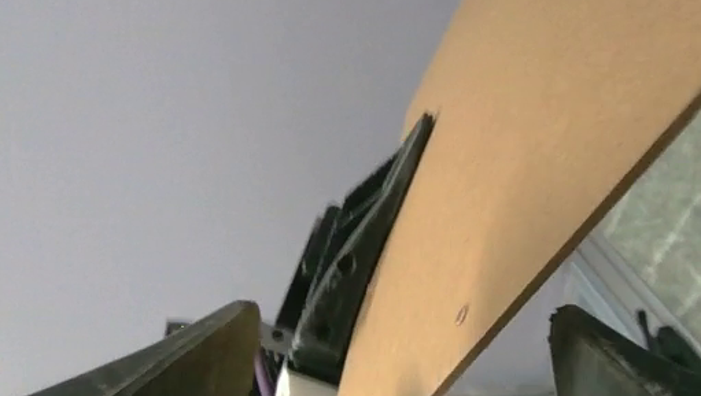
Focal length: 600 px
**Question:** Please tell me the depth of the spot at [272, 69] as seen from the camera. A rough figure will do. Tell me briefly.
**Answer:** The distance between the lens and the spot at [272, 69] is 58 centimeters.

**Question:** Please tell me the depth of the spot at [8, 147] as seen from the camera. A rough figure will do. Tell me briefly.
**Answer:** The distance between the lens and the spot at [8, 147] is 59 centimeters.

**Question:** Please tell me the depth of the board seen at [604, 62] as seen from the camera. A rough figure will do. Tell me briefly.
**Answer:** The distance between the lens and the board seen at [604, 62] is 12 centimeters.

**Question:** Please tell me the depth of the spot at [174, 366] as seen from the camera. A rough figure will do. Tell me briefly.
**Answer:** The distance between the lens and the spot at [174, 366] is 10 centimeters.

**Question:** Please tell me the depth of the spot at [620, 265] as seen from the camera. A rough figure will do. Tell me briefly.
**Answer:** The distance between the lens and the spot at [620, 265] is 61 centimeters.

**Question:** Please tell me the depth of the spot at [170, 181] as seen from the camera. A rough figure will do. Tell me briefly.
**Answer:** The distance between the lens and the spot at [170, 181] is 62 centimeters.

